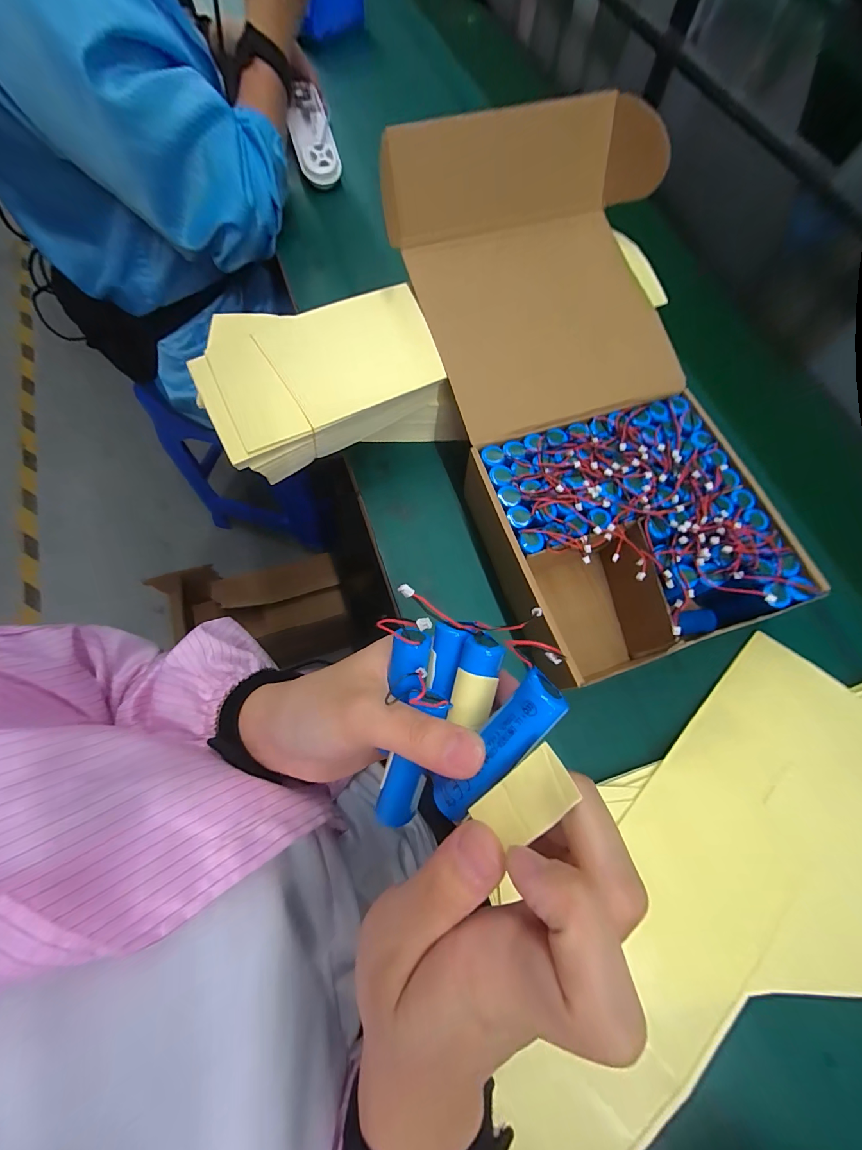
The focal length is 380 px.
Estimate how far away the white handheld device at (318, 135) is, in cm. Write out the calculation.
Opposite edges: (296, 81), (327, 191)
True span ≈ 15.1 cm
Span in pixels = √((327 - 296)² + (191 - 81)²) = 114 px
Depth = focal length · true span / span in pixels = 380 · 15.1 / 114 = 50.3 cm
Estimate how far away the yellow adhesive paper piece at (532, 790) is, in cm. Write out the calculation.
Opposite edges: (472, 819), (551, 747)
True span ≈ 3.6 cm
Span in pixels = √((551 - 472)² + (819 - 747)²) = 107 px
Depth = focal length · true span / span in pixels = 380 · 3.6 / 107 = 12.8 cm
